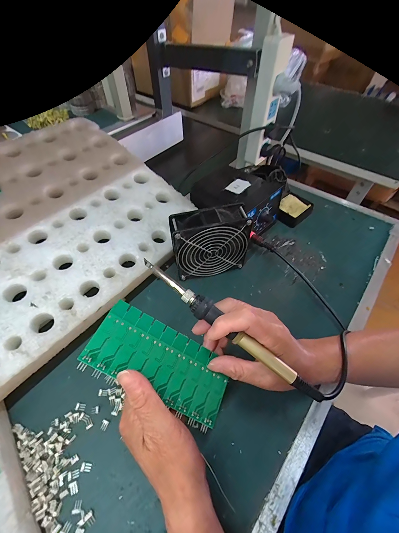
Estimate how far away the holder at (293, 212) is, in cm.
50.0
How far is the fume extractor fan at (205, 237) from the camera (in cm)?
38.0
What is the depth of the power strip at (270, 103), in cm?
47.8
